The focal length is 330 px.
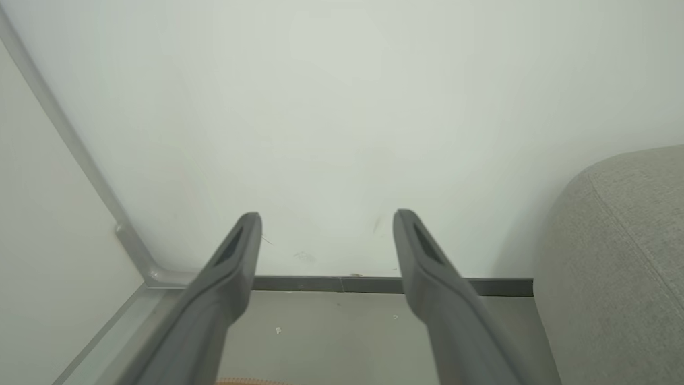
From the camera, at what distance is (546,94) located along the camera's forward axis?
0.457m

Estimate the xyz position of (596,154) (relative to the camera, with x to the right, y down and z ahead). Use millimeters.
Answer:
(350, -52, 486)

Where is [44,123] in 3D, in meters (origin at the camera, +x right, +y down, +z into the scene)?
(-0.578, -0.137, 0.585)

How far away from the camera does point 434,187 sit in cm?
56.6

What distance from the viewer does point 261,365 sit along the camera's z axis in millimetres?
622

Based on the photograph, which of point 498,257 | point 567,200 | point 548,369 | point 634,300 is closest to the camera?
point 634,300

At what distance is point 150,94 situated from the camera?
566 mm

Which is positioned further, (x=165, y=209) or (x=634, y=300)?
(x=165, y=209)

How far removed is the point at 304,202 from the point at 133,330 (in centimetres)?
53.9

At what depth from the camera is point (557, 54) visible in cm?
43.0

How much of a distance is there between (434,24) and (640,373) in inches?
16.15

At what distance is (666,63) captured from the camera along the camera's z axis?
0.410 m

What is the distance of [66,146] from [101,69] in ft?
0.645

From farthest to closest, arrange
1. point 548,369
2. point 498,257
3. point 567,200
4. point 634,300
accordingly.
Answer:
point 498,257
point 548,369
point 567,200
point 634,300

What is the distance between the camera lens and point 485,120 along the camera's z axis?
0.491 m

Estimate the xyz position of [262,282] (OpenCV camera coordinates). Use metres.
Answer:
(-0.193, 0.221, 0.789)

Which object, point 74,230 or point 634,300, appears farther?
point 74,230

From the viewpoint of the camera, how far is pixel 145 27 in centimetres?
50.4

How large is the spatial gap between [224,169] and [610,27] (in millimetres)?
596

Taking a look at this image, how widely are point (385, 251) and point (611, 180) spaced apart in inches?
14.68

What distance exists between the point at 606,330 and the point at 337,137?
0.406 m

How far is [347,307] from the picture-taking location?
71.5 cm
